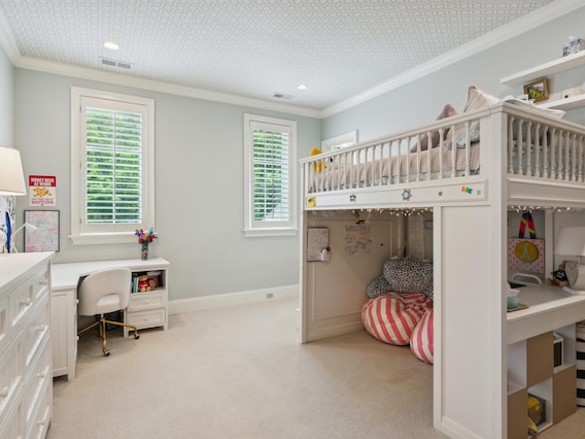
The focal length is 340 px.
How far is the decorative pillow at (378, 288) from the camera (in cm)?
360.2
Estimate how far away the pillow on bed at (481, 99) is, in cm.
226.0
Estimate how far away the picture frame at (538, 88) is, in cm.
262.5
